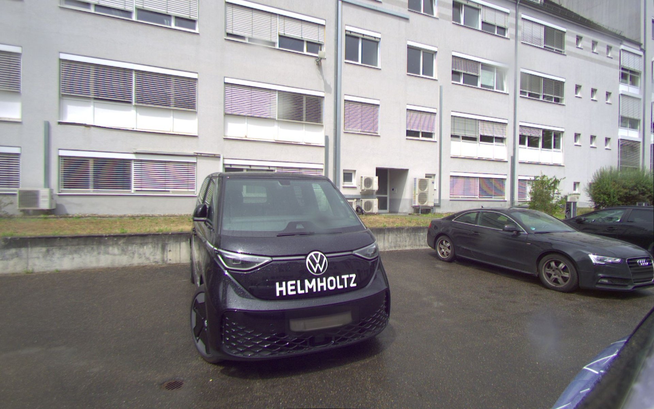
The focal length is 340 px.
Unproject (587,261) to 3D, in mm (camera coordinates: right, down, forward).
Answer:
(4331, 956, 5533)

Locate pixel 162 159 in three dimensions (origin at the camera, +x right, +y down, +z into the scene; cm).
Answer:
(-586, -144, 1239)

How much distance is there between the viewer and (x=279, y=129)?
1423 cm

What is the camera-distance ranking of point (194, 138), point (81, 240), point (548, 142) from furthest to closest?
1. point (548, 142)
2. point (194, 138)
3. point (81, 240)

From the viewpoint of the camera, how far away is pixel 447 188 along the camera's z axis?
1760 centimetres

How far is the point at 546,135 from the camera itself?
23.1 metres

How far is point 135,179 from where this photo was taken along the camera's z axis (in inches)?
488

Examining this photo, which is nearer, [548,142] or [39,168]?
[39,168]

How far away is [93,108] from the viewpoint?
1165cm

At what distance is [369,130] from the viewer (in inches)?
621

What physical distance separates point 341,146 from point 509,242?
9.45 meters

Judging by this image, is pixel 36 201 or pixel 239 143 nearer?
pixel 36 201

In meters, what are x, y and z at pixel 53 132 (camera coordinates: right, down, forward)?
(-8.80, -2.13, 11.08)

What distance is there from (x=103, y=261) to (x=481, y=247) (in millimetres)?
8030

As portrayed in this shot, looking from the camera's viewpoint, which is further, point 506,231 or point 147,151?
point 147,151

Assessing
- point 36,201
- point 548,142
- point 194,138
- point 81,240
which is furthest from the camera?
point 548,142

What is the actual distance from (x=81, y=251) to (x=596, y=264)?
9.38 m

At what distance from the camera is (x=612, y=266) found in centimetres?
536

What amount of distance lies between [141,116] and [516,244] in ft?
40.6

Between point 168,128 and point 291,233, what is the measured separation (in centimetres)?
1109

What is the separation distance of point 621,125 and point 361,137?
21121mm

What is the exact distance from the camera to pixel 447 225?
8400mm

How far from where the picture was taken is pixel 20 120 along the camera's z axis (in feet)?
35.4
